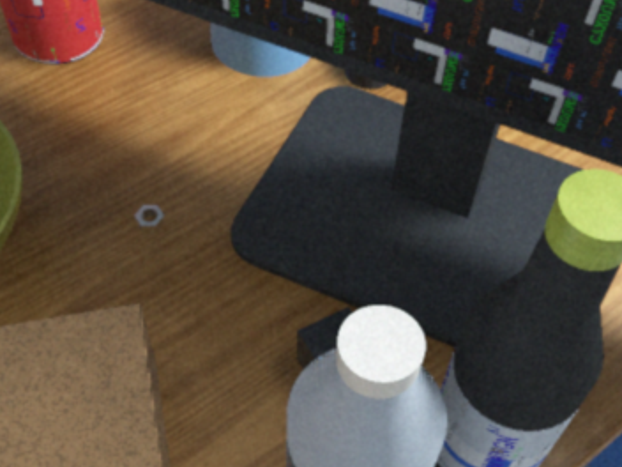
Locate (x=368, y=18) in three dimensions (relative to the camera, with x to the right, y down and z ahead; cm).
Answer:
(3.1, -11.3, 45.6)

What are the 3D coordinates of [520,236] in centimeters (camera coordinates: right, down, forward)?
(13.6, 0.2, 54.5)

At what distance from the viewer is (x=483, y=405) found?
34.9 centimetres

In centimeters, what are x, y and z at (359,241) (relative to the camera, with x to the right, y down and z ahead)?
(3.1, 0.5, 53.9)

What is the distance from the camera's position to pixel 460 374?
35.7 centimetres

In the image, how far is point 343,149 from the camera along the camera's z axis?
586mm

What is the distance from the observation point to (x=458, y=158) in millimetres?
516

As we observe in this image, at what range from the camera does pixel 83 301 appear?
0.518 metres

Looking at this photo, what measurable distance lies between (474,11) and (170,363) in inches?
10.11

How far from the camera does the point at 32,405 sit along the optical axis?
1.328 ft

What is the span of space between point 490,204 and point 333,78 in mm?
162

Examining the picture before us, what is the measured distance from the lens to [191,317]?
1.684ft

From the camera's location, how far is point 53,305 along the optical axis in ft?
1.692

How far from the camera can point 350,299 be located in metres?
0.514
